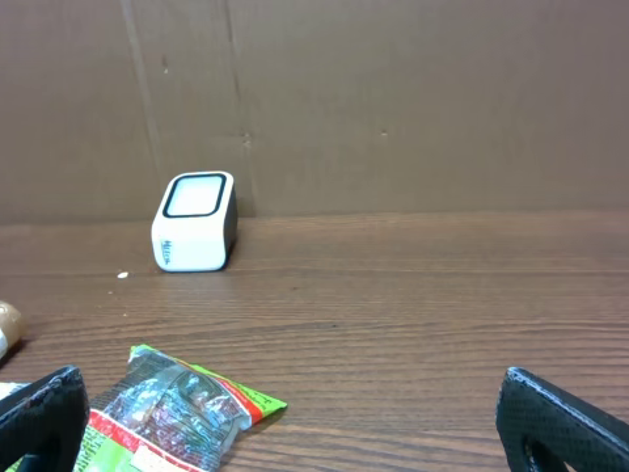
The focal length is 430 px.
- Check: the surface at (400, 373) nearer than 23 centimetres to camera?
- no
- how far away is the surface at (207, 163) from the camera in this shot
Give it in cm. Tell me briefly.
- I'd estimate 63.0 centimetres.
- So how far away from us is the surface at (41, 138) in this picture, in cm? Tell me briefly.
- It's about 63.8 centimetres away.
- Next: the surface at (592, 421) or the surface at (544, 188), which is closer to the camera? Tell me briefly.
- The surface at (592, 421) is in front.
